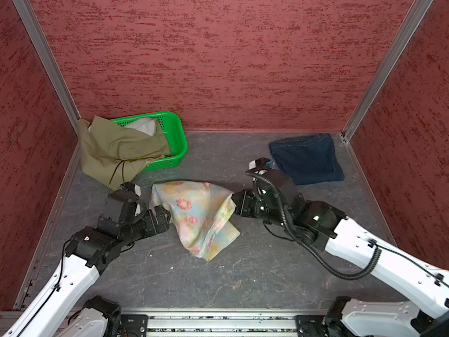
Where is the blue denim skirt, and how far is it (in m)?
(302, 159), 1.125 m
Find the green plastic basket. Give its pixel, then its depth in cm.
(173, 129), 118.6 cm
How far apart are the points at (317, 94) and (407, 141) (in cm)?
35.7
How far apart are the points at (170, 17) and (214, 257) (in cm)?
76.9
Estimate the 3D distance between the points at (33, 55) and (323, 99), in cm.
108.9
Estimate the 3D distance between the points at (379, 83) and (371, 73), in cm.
5.0
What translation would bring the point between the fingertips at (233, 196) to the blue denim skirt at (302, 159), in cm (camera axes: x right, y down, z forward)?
31.7, -9.7, 37.1
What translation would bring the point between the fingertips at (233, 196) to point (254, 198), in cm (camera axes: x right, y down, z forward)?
3.8, -0.8, -10.2
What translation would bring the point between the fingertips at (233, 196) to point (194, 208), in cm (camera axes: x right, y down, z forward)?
-11.1, 5.8, 14.2
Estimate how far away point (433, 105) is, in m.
0.824
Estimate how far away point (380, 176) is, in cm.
105.5
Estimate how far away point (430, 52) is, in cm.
83.6
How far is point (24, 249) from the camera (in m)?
0.869
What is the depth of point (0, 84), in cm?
78.0
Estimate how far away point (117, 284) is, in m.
0.832
